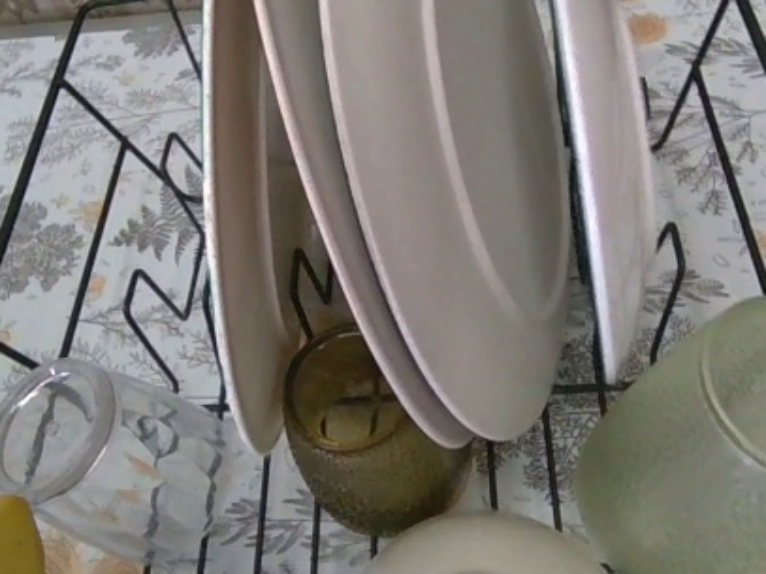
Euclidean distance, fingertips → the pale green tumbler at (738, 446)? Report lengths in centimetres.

13.9

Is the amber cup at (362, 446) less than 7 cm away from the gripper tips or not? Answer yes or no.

no

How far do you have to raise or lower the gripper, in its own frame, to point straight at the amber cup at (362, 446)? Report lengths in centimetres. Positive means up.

-9.2

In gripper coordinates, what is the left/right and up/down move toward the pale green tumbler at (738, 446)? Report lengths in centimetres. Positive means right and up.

(9.2, -6.1)

